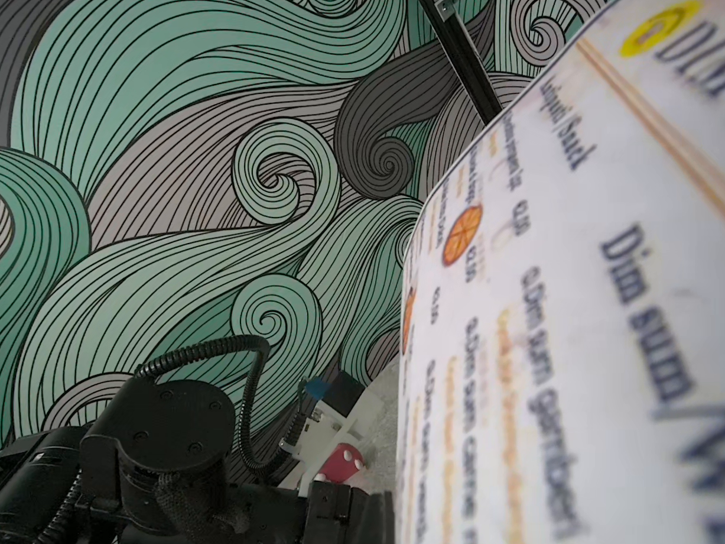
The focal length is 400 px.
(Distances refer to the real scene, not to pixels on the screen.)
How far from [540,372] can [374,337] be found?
687 millimetres

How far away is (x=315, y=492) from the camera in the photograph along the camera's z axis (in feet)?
0.855

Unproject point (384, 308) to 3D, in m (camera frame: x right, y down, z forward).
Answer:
(0.046, 0.065, 0.740)

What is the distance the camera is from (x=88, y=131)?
534 mm

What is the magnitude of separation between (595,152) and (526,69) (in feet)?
2.258

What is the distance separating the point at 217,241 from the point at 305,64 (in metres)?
0.284

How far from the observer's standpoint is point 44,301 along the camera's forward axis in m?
0.541

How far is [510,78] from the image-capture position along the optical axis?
0.683 m

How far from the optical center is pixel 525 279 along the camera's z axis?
0.067m

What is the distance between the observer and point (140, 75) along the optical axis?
547mm

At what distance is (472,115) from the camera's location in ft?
2.462

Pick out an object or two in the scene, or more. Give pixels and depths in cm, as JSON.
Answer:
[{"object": "red die", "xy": [343, 468], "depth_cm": 53.7}]

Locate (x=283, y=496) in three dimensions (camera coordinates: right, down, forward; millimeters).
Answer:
(-51, 139, 262)

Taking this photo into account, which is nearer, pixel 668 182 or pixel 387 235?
pixel 668 182

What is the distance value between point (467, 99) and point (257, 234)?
0.445 m

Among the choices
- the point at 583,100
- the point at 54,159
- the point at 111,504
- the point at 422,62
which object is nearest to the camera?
the point at 583,100

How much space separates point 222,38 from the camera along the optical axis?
1.905ft

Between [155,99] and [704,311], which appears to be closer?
[704,311]
